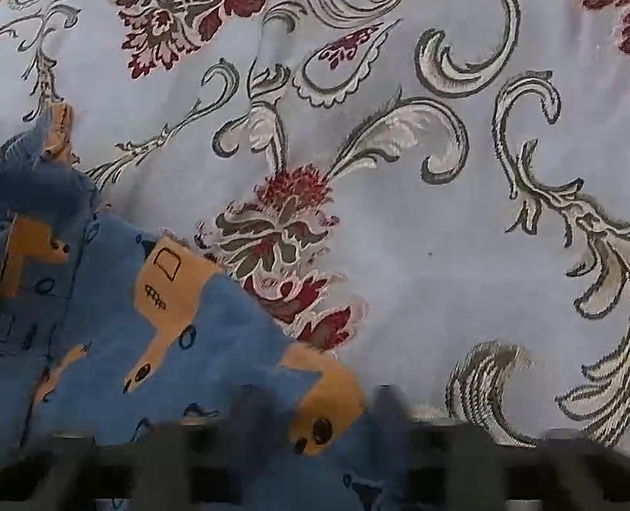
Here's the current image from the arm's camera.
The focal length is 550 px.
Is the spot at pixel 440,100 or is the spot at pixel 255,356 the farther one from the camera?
spot at pixel 440,100
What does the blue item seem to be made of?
Soft fabric
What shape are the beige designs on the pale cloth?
They are curling, leafy scrolls.
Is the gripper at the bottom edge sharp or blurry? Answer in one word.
Blurry
